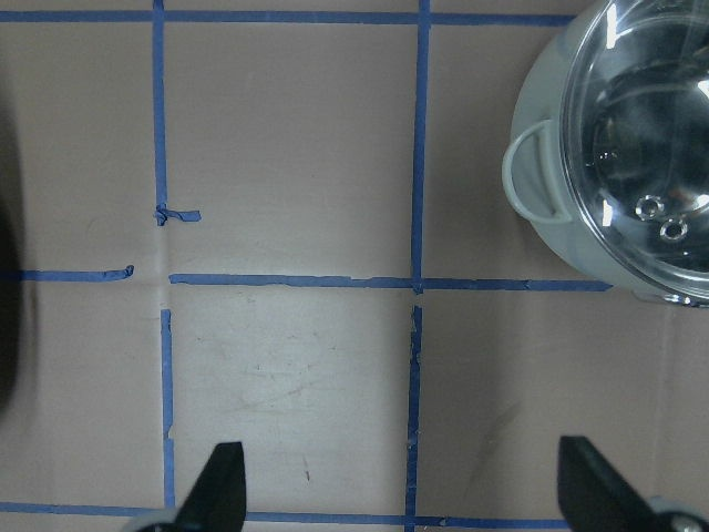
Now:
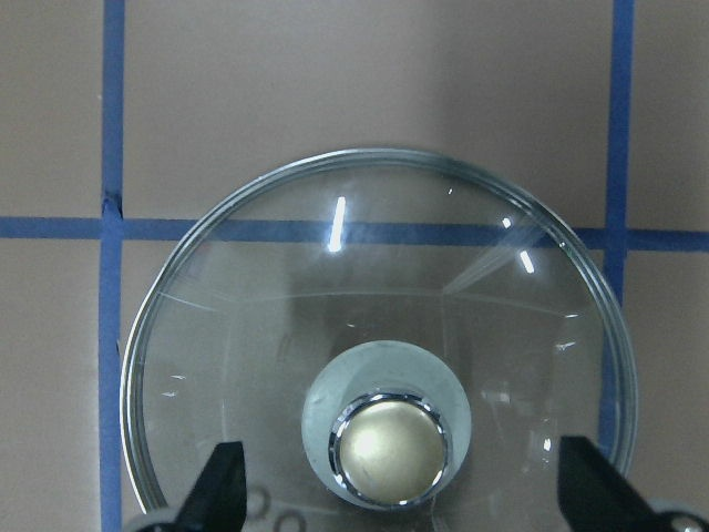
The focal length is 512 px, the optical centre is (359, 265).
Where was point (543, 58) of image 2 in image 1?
out of view
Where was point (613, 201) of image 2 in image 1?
out of view
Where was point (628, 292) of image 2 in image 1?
[430, 47]
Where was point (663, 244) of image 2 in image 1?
[449, 20]
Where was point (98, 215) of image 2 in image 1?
[150, 8]
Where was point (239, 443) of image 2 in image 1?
on the gripper
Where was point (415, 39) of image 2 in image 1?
out of view
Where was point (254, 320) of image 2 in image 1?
[232, 64]
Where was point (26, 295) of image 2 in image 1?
[114, 52]
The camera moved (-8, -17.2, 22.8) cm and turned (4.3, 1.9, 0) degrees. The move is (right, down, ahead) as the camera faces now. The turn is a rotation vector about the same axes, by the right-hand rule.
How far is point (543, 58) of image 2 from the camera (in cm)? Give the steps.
In image 1: out of view, so can't triangulate
Estimated depth ≈ 23.9 cm
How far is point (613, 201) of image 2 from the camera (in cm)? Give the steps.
In image 1: out of view, so can't triangulate
Estimated depth ≈ 24.2 cm
